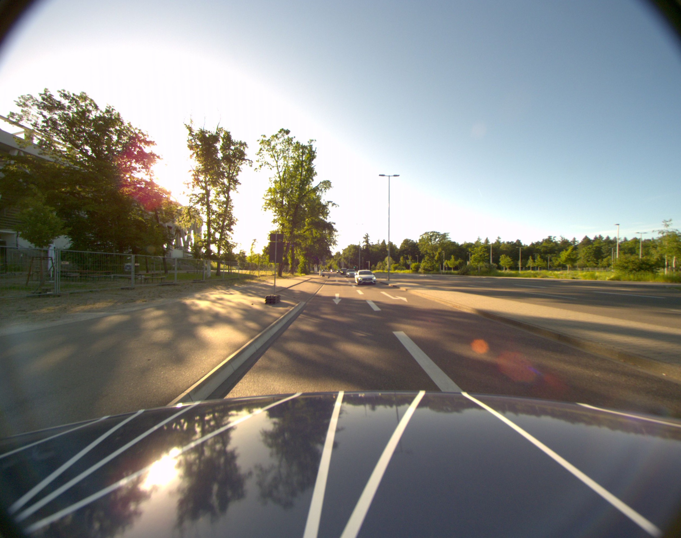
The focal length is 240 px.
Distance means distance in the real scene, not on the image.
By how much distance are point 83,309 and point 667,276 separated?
117 feet

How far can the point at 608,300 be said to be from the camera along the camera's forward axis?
10562 millimetres

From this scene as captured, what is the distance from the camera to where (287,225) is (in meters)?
33.3

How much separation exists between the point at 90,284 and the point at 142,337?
710 inches

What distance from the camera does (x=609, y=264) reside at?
22.8m

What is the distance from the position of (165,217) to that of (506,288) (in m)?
40.3

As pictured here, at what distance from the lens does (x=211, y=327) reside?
6377mm

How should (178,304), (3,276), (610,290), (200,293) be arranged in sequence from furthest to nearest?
(3,276) > (610,290) > (200,293) > (178,304)

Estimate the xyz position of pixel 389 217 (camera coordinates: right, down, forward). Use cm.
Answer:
(545, -619, 2745)

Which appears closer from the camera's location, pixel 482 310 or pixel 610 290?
pixel 482 310

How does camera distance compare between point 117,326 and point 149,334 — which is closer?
point 149,334

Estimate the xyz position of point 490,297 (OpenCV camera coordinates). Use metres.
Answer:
(7.74, 1.33, 12.49)

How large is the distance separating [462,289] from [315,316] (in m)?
12.7

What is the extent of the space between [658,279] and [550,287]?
10.4 metres

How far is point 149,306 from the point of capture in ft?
30.6

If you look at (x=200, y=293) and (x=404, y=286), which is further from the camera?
(x=404, y=286)

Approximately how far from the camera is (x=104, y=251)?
26.1 metres

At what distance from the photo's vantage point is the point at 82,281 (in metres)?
18.6

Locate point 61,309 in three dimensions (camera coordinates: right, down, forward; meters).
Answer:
(-9.51, 1.28, 8.10)

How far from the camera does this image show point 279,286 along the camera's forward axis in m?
20.1

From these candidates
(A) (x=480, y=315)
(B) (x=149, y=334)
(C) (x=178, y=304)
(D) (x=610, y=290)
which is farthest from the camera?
(D) (x=610, y=290)

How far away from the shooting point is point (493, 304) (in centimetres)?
939

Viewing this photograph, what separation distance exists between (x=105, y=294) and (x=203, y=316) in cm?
817
